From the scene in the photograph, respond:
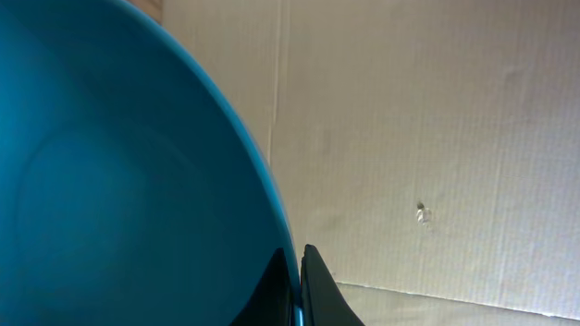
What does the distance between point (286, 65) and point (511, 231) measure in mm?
334

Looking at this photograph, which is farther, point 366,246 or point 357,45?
point 366,246

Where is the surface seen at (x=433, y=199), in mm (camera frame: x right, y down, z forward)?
(173, 43, 361)

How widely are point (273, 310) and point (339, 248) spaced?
354 millimetres

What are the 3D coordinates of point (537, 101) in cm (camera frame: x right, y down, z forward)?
(26.7, -6.7, 32.2)

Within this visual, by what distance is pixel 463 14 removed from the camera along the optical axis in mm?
328

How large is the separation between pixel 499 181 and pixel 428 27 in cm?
19.3

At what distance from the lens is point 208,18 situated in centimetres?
40.4

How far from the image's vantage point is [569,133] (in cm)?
31.9

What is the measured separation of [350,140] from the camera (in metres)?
0.38

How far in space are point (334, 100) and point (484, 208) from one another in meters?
0.22

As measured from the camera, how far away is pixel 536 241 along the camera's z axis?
341 millimetres

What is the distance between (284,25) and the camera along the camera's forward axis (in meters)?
0.38

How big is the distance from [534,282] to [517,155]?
151 millimetres

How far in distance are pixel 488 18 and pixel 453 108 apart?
0.331ft

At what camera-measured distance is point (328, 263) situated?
0.41 metres

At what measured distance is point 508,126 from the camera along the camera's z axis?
0.33m

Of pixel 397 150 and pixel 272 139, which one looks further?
pixel 272 139

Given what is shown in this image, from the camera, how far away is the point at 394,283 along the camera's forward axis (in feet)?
1.27

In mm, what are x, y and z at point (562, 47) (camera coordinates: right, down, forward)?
(283, -120, 310)
